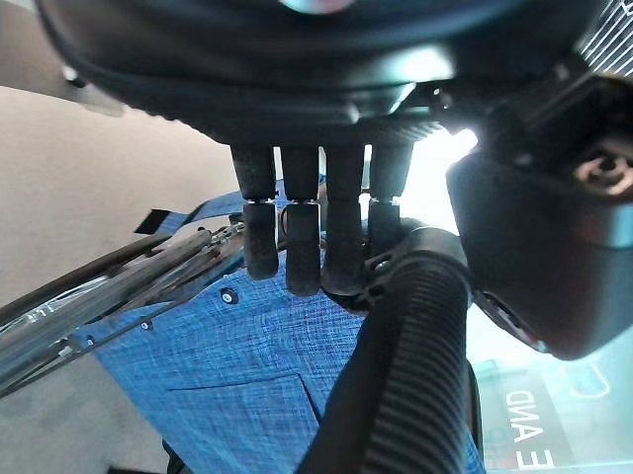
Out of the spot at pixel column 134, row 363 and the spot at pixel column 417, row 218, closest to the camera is the spot at pixel column 417, row 218.
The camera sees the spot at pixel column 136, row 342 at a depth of 33.9 centimeters.
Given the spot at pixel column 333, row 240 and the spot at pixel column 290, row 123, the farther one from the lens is the spot at pixel column 333, row 240.
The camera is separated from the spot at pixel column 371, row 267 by 12.0 centimeters.
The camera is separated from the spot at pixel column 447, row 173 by 6.7 centimeters.
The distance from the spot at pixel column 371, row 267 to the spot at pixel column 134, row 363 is 36.9 centimeters.
